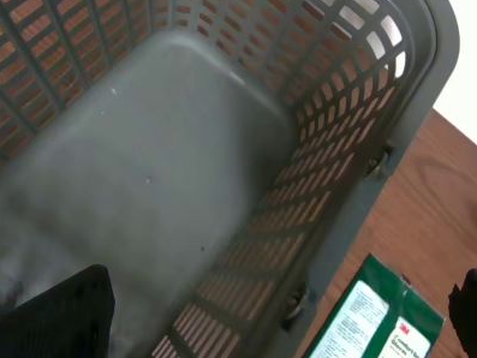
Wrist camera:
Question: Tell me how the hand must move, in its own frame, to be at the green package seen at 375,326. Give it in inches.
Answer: right by 4.2, down by 13.2, forward by 10.6

